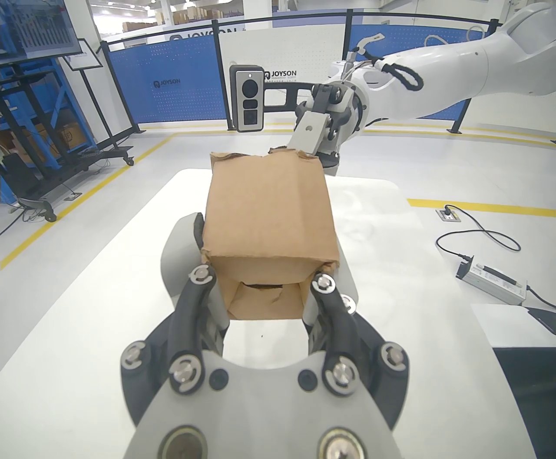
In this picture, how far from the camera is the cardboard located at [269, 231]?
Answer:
I'd estimate 10.4 centimeters.
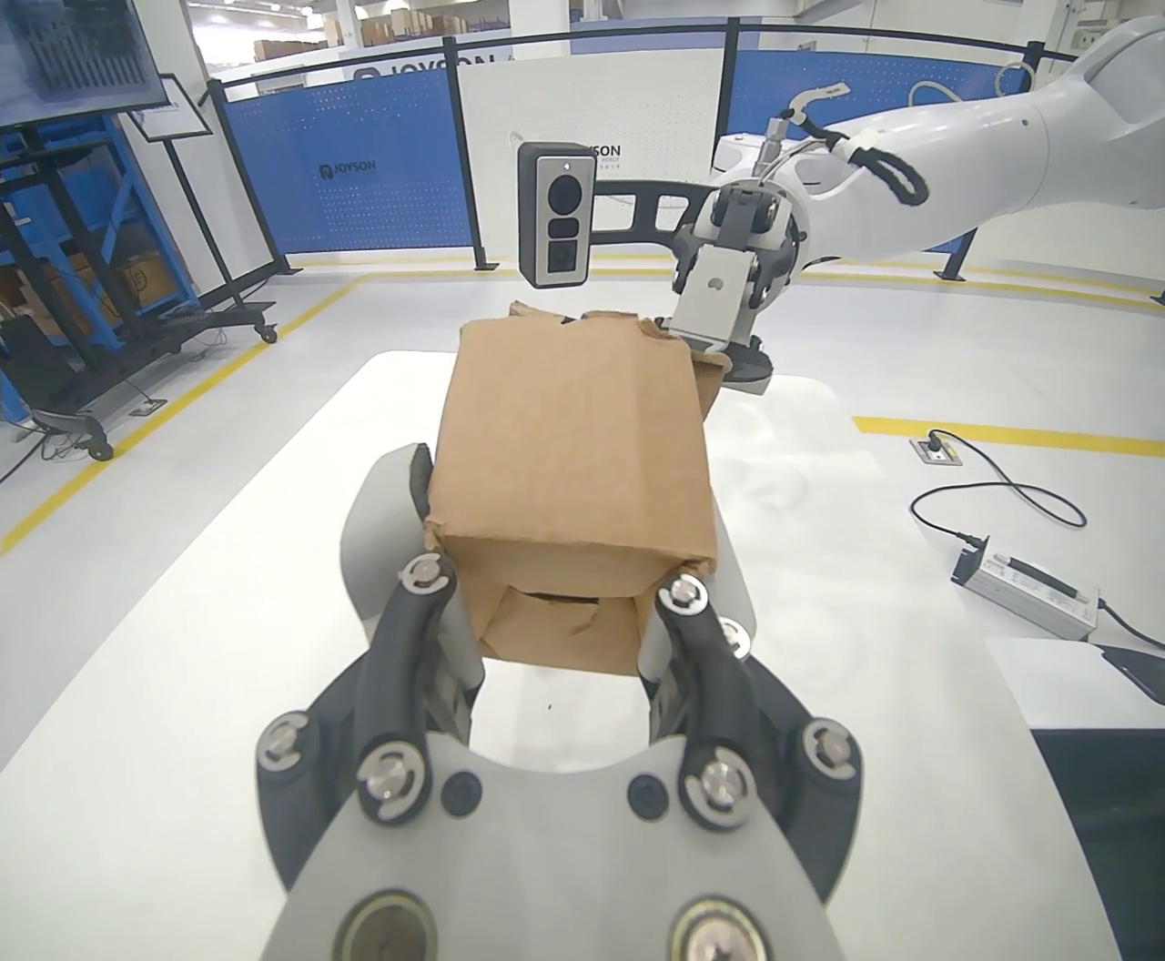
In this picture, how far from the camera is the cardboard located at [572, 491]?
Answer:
I'd estimate 10.2 centimeters.
